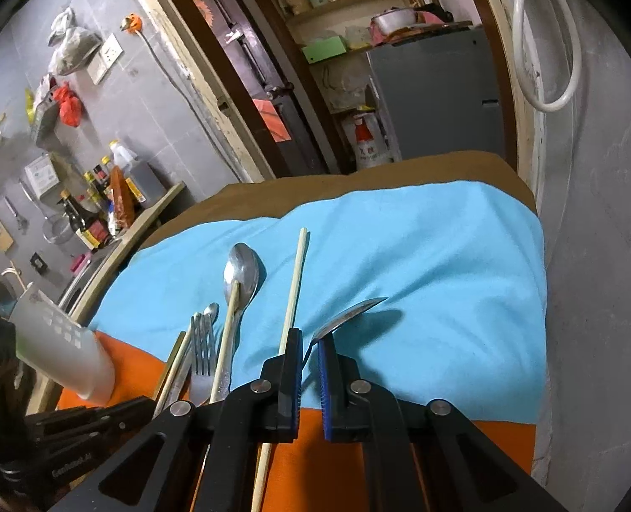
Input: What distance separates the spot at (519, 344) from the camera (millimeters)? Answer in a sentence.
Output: The distance between the lens and the spot at (519, 344) is 95 mm.
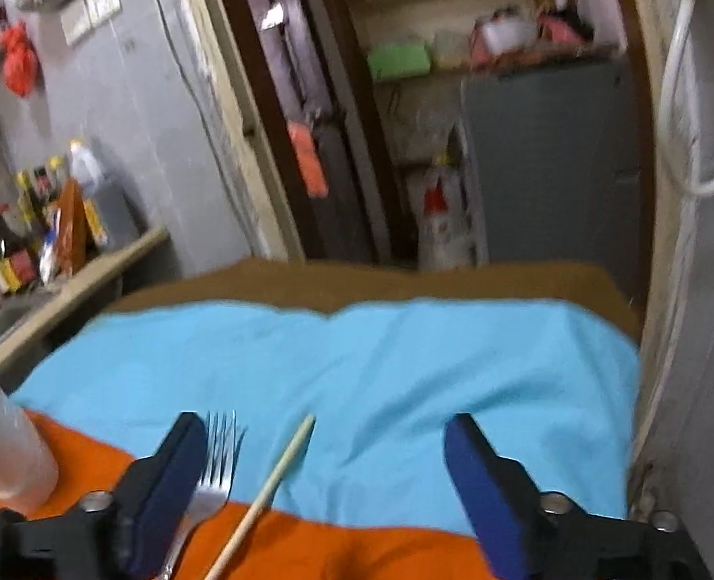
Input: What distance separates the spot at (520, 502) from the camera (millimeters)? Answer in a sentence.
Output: The distance between the lens and the spot at (520, 502) is 73 mm.
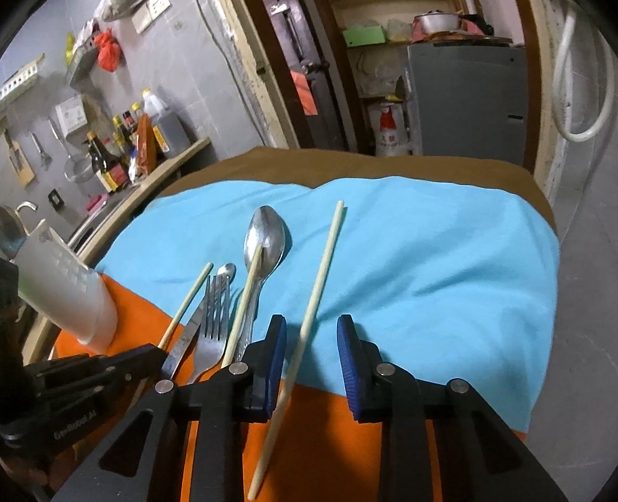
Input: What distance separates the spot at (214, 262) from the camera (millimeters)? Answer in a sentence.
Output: The distance between the lens and the spot at (214, 262) is 198 mm.
